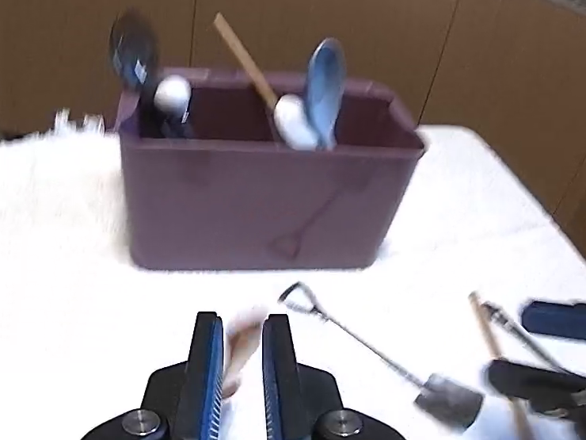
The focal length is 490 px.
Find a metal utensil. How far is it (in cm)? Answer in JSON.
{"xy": [325, 78], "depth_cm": 32.3}
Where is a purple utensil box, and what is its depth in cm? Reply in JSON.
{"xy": [228, 197], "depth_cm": 28.8}
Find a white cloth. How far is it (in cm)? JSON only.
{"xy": [17, 326], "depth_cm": 27.4}
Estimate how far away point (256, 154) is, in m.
0.270
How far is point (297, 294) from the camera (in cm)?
32.7
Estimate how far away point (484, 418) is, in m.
0.263
